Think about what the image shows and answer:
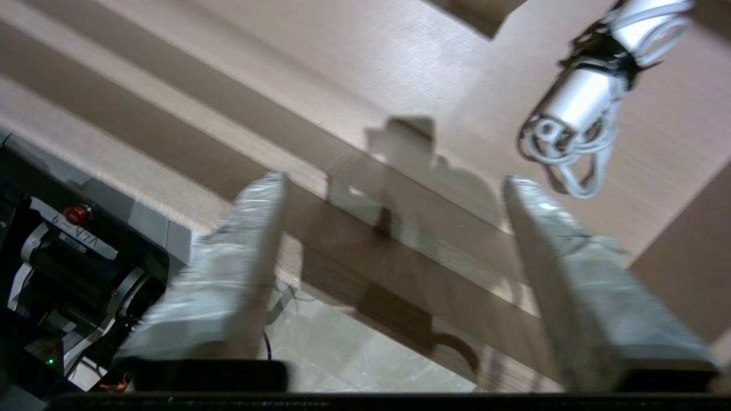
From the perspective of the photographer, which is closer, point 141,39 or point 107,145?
point 107,145

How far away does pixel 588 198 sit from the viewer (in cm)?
35.4

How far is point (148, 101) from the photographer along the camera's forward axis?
0.30 m

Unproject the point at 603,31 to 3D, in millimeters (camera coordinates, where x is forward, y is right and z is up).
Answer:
(294, 190, 140)

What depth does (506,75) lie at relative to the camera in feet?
1.10

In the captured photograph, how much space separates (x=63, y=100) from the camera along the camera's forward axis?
0.28m

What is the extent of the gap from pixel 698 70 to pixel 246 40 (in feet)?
1.33

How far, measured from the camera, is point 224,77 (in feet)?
1.21

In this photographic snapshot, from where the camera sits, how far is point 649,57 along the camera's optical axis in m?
0.29

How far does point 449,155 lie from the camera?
0.36 m

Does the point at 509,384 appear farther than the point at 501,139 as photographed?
No

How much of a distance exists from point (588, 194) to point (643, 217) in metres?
0.07

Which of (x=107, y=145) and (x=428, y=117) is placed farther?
(x=428, y=117)

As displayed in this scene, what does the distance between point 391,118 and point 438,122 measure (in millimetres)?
46

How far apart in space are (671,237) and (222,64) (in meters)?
0.47

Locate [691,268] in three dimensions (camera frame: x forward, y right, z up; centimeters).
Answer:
(31.4, 27.9, -5.4)

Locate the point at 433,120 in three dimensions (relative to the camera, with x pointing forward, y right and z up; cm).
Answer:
(35.7, 6.4, 8.3)

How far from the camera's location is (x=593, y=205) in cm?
35.6

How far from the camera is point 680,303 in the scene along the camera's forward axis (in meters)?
0.31

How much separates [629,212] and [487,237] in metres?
0.14

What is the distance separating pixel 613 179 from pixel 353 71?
0.27m
